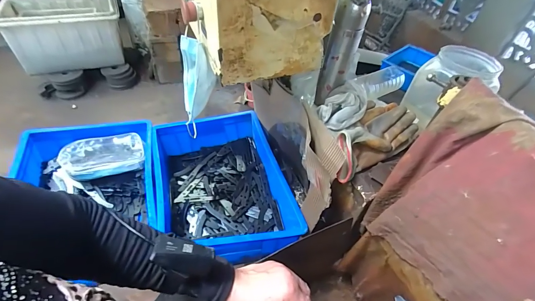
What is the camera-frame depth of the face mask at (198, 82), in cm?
57.4
